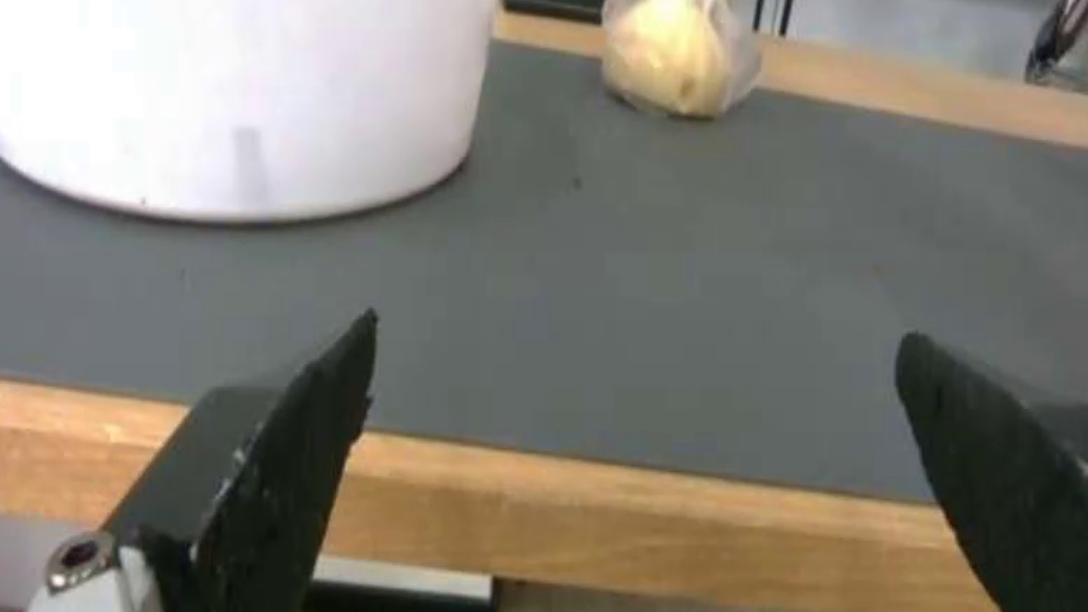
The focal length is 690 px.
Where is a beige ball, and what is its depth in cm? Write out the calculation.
Pixel: (664, 60)
Opposite edges: (605, 50), (724, 50)
Size in the image = 724 - 605 = 119 px
True size ≈ 7.5 cm
Depth = focal length × true size / size in the image = 690 × 7.5 / 119 = 43.5 cm
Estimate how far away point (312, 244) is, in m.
0.257
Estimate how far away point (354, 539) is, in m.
0.190
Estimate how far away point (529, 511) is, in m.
0.194
